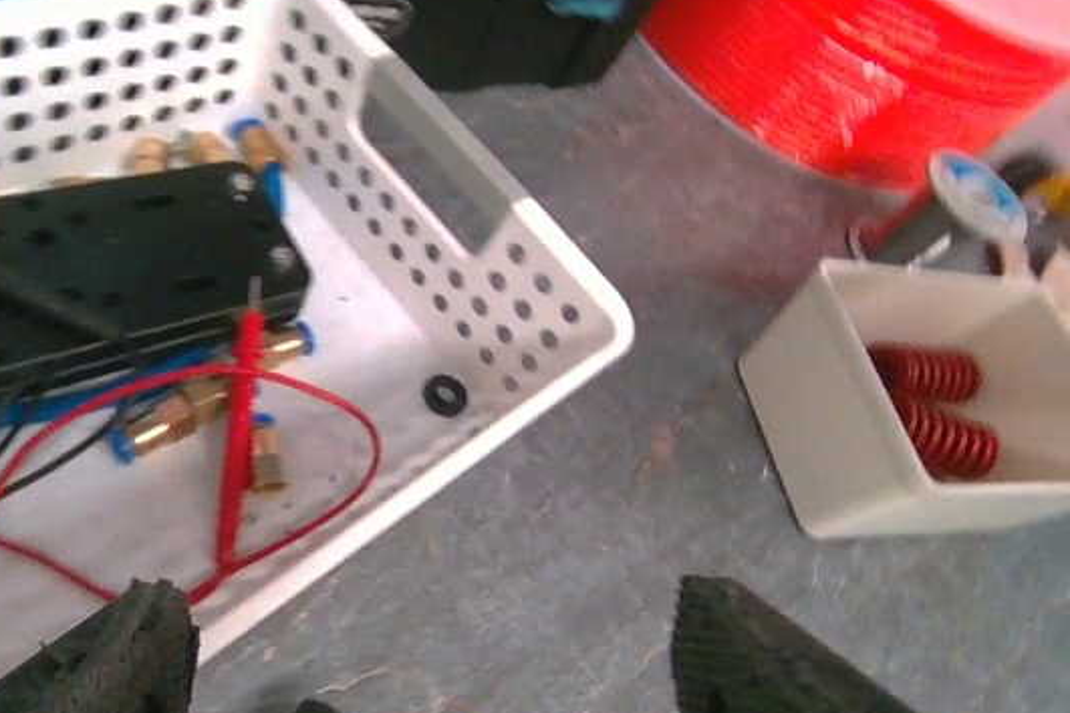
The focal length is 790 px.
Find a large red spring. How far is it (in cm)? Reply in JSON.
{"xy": [933, 373], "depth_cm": 39.8}
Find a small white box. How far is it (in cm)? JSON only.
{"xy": [853, 474], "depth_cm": 32.9}
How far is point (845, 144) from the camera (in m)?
0.503
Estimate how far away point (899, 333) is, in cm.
40.6
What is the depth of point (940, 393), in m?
0.404
